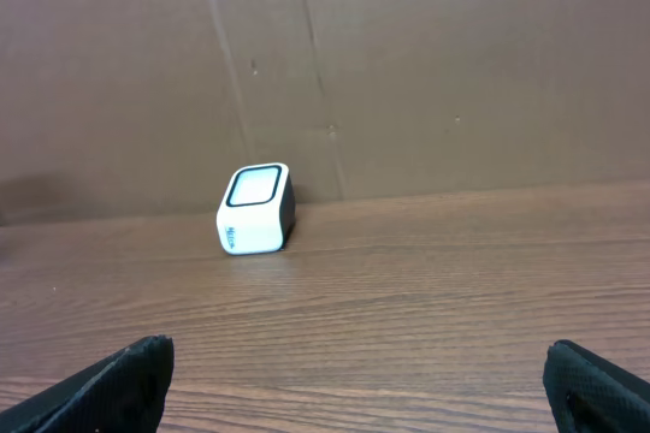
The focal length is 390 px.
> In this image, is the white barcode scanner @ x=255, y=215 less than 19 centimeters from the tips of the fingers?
No.
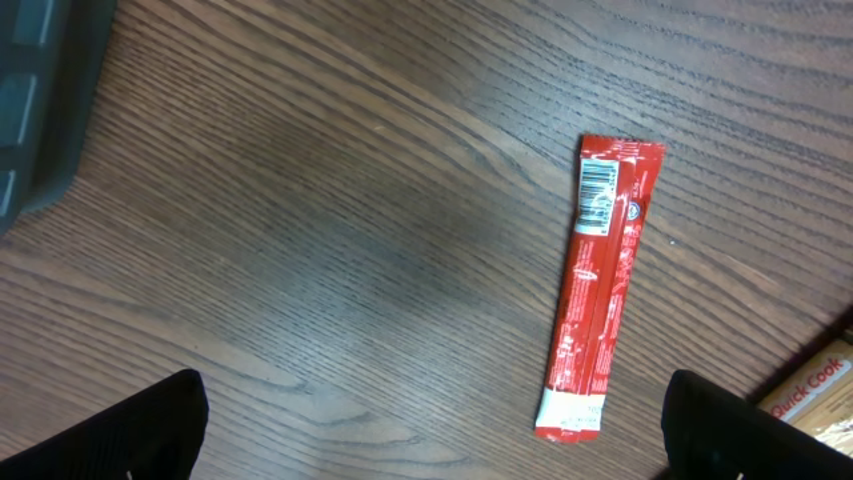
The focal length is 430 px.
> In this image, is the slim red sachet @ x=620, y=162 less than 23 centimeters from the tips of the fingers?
Yes.
